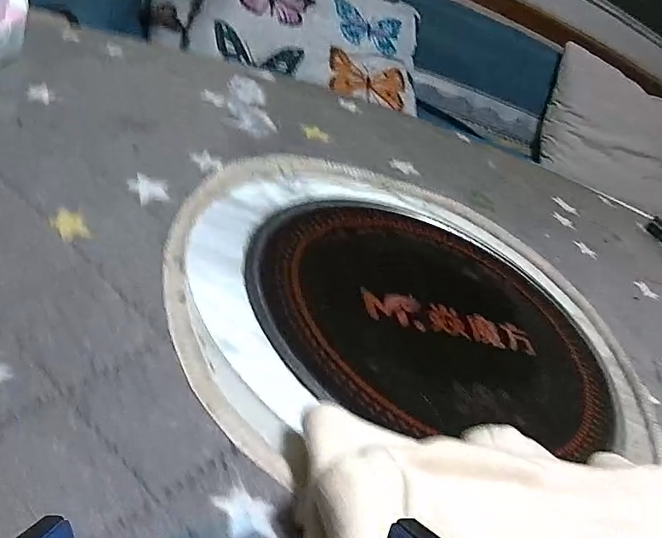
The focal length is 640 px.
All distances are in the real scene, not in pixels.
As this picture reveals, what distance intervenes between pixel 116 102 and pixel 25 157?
0.376 feet

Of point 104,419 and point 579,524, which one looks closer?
point 104,419

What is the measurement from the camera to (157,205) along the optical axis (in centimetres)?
32.8

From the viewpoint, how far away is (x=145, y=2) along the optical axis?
1.59 metres

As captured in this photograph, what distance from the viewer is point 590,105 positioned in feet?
6.44

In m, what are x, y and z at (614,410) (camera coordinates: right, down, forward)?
(0.175, 0.078, 0.351)

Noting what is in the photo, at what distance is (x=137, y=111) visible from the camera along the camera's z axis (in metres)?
0.42

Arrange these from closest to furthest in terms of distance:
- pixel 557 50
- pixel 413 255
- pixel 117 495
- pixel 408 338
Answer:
pixel 117 495 → pixel 408 338 → pixel 413 255 → pixel 557 50

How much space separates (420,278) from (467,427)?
4.55 inches

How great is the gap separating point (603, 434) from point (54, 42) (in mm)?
507

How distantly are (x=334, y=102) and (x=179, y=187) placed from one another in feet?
0.88

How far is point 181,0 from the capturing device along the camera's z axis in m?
1.54

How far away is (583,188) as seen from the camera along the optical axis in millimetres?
710

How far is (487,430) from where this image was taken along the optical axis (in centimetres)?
27.5

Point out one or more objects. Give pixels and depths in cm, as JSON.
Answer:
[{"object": "cream garment", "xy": [552, 526], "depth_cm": 22.3}, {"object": "black round cooktop", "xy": [433, 322], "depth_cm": 34.6}, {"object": "blue sofa", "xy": [467, 49], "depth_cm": 188.9}]

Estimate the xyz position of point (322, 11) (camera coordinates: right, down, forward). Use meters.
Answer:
(-0.002, -0.667, 1.544)

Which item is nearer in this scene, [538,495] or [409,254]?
[538,495]

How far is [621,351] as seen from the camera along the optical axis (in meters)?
0.41
